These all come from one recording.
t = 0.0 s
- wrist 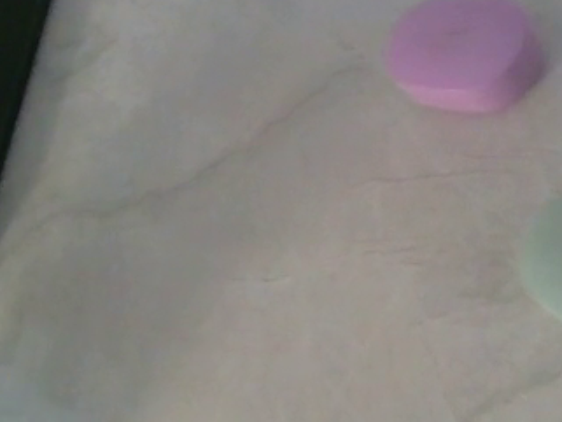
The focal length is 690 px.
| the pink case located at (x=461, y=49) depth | 0.255 metres |
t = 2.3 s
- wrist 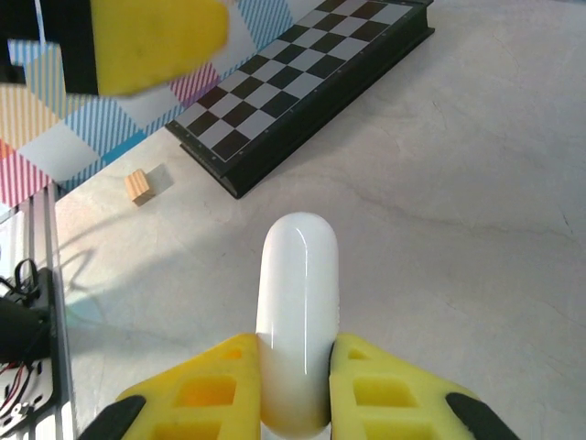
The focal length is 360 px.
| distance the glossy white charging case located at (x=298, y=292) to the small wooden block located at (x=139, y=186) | 0.466 metres |
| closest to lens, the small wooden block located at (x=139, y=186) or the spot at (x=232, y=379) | The spot at (x=232, y=379) |
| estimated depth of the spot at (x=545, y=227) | 0.286 metres |
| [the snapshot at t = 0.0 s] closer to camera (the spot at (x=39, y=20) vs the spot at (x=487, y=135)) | The spot at (x=487, y=135) |
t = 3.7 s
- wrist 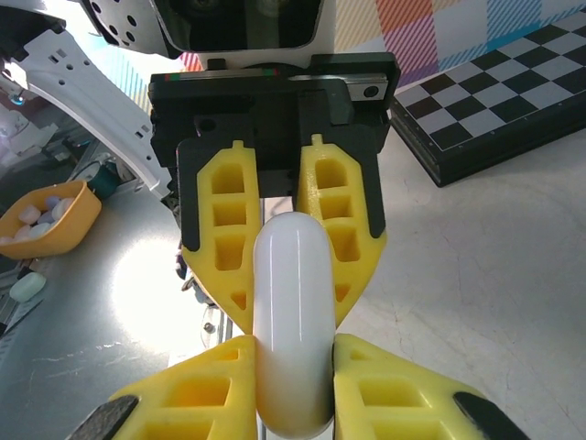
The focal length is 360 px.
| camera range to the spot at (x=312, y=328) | 0.084 metres |
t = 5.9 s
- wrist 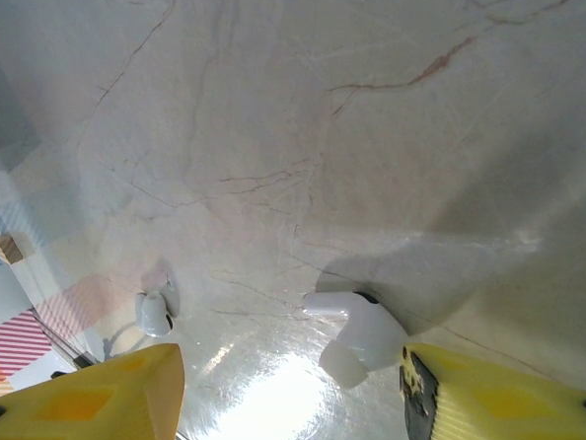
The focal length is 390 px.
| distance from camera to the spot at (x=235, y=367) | 0.182 metres |
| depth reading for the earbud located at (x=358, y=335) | 0.099 metres |
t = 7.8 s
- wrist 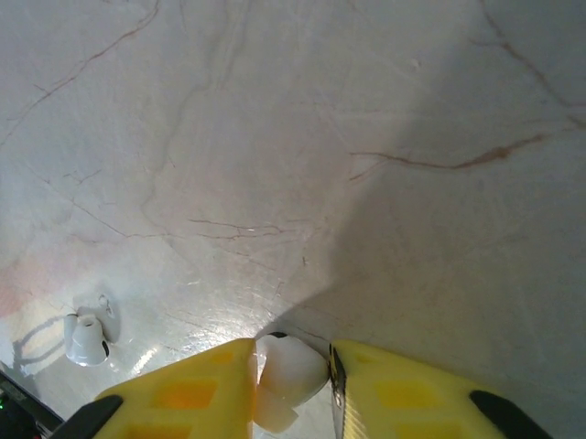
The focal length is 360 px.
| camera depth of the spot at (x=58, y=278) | 0.176 metres |
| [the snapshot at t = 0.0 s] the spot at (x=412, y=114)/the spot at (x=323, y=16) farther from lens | The spot at (x=323, y=16) |
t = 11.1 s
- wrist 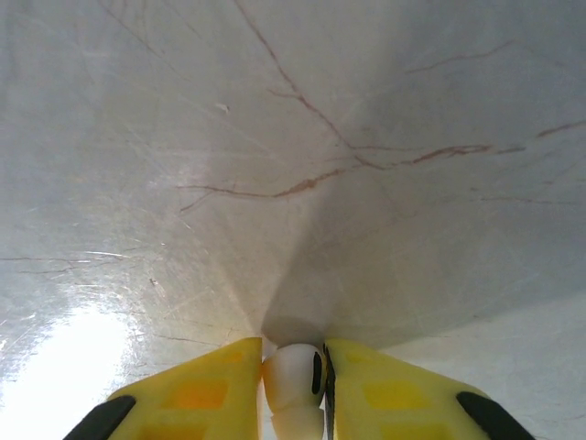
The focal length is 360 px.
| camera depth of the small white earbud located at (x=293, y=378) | 0.082 metres |
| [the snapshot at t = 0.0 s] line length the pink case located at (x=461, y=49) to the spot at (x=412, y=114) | 0.043 metres |
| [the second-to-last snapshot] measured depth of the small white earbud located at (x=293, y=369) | 0.086 metres |
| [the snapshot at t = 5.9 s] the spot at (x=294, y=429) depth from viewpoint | 0.170 metres |
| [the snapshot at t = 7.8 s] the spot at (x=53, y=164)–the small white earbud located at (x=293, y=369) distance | 0.113 metres |
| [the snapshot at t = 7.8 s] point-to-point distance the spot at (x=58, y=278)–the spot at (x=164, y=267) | 0.093 metres |
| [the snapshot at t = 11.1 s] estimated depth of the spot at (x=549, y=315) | 0.076 metres |
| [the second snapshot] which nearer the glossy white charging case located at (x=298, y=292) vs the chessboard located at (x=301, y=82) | The glossy white charging case |
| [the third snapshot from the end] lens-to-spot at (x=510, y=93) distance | 0.062 metres |
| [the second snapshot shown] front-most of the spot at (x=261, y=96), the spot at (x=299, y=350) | The spot at (x=299, y=350) |
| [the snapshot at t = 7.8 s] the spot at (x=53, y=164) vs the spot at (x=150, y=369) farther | The spot at (x=150, y=369) |
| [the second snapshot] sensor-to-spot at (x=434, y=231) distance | 0.319 metres |
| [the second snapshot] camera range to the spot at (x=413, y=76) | 0.450 metres |
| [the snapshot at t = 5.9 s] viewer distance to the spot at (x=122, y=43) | 0.126 metres |
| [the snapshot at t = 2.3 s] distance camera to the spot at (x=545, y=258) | 0.273 metres |
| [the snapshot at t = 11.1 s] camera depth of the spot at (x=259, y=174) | 0.062 metres |
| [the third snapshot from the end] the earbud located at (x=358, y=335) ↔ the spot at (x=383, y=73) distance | 0.063 metres |
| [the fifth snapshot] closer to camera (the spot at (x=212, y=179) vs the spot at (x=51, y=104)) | The spot at (x=212, y=179) |
